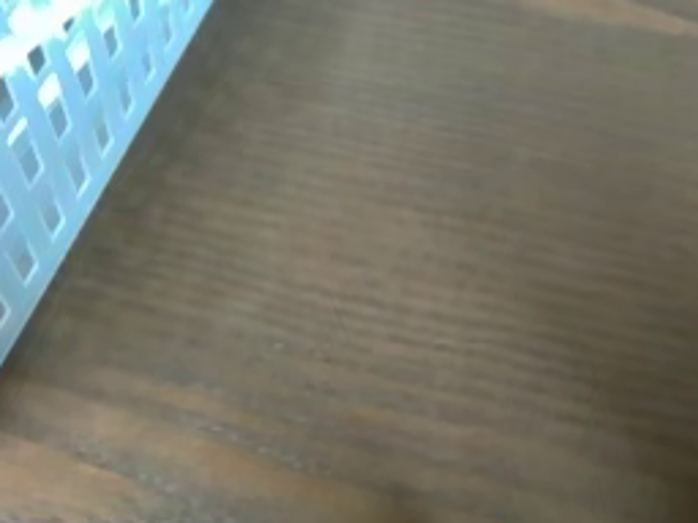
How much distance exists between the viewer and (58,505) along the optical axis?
20.3 centimetres

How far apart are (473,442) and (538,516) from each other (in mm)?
23

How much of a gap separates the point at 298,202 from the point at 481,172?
0.052 metres

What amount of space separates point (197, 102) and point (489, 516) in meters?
0.148

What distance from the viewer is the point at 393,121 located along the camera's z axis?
264 millimetres

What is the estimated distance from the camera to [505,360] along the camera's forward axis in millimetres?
218

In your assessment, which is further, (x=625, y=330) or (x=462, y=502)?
(x=625, y=330)

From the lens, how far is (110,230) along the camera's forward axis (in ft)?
0.804

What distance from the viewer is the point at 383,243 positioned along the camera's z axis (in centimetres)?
24.0

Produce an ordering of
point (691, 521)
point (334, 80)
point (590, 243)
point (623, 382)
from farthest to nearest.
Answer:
point (334, 80) → point (590, 243) → point (623, 382) → point (691, 521)

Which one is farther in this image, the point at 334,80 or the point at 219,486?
the point at 334,80

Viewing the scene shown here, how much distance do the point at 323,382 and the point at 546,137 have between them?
0.101 meters

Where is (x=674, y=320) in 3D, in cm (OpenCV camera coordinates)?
(8.5, 1.5, 22.1)

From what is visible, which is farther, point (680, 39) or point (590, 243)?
point (680, 39)

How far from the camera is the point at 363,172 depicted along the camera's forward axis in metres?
0.253

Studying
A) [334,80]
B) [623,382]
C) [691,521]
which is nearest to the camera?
[691,521]

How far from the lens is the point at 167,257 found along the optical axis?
0.785 feet

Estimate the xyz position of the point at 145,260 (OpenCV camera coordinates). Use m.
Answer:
(-0.051, 0.000, 0.239)

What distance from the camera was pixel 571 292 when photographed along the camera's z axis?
22.8 cm

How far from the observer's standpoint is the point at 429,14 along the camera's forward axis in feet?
0.950

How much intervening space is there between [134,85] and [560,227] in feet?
0.403

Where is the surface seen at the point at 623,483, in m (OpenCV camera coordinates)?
(0.064, 0.052, 0.198)

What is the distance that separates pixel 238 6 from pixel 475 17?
75 mm
